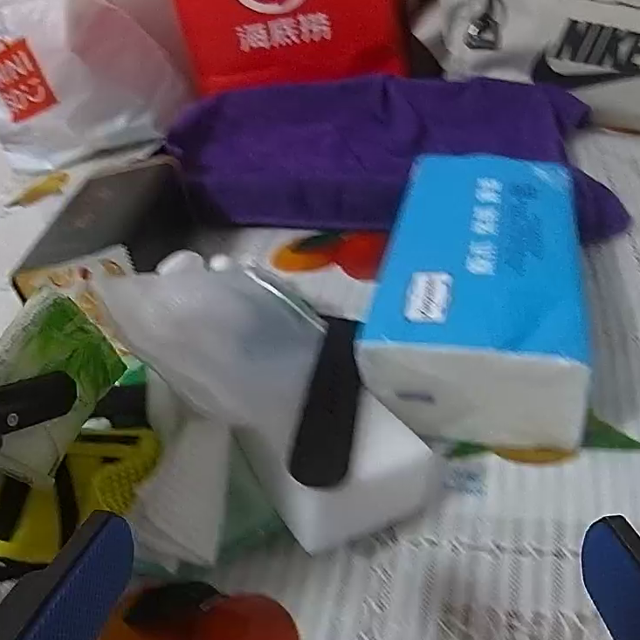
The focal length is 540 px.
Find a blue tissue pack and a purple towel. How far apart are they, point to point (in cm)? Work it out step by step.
Blue tissue pack: at (475, 334), depth ≈ 19.0 cm
Purple towel: at (325, 157), depth ≈ 41.4 cm
Offset across the image ≈ 17.1 cm
Depth offset = 41.4 - 19.0 = 22.4 cm
Distance = √(offset across the image² + depth offset²) = √(17.1² + 22.4²) = 28.2 cm
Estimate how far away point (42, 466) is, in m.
0.19
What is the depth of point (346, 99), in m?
0.46
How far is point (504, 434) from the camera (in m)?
0.22
